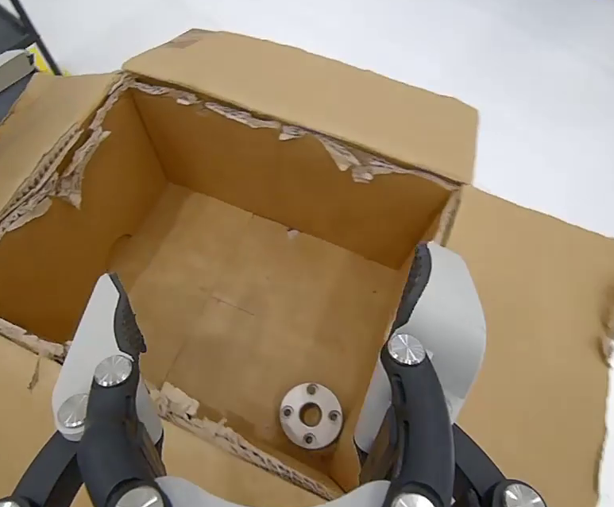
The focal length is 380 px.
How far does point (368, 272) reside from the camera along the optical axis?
0.422 metres

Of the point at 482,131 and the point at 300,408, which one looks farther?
the point at 482,131

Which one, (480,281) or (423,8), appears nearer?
(480,281)

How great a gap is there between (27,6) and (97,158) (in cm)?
195.4

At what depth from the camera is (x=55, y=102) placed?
12.91 inches

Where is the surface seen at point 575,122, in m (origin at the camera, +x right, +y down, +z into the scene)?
(1.004, -0.491, 1.425)

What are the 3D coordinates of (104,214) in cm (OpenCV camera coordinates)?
(-19.9, -3.6, 36.1)

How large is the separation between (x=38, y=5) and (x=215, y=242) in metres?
1.950

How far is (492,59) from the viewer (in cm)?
154.6

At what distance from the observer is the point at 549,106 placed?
57.20 inches

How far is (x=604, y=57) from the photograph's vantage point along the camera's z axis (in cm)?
158.6

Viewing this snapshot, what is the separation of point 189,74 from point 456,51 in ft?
5.161

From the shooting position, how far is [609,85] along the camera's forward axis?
4.975 feet

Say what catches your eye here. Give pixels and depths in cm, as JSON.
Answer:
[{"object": "small round metal disc", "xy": [312, 414], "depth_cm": 35.4}]

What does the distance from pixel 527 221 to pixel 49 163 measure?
365mm

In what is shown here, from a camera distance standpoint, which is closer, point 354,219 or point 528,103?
point 354,219

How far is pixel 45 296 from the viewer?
324 millimetres

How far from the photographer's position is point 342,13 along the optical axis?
5.367ft
